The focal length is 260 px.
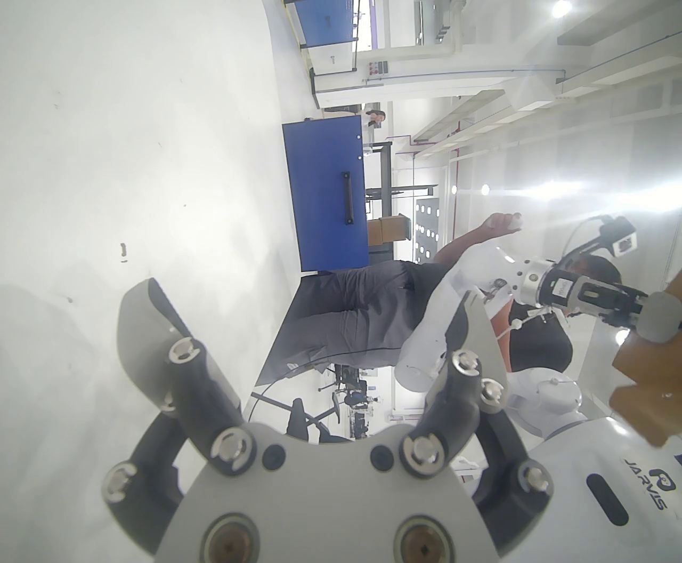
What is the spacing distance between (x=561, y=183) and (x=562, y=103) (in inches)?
57.10

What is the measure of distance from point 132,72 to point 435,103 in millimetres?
7882

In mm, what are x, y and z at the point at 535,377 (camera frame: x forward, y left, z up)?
(537, -448, -212)

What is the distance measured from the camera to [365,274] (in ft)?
3.530

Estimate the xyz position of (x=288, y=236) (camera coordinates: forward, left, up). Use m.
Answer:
(0.576, 0.096, 0.101)

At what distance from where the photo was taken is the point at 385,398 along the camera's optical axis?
5724mm

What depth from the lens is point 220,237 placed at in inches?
10.59

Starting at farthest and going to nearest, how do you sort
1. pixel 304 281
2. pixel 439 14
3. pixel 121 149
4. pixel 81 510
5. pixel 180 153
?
1. pixel 439 14
2. pixel 304 281
3. pixel 180 153
4. pixel 121 149
5. pixel 81 510

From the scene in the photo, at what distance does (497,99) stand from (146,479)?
24.182 feet

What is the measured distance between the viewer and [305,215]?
67.7 cm

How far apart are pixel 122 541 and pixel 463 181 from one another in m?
7.884

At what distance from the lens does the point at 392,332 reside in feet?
2.961

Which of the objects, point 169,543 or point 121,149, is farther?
point 121,149

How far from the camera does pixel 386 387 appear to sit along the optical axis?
568.9 cm

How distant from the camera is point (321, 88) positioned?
5.229 metres

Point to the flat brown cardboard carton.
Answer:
[639,405]

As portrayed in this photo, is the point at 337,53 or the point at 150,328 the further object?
the point at 337,53

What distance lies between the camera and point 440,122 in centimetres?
638.8
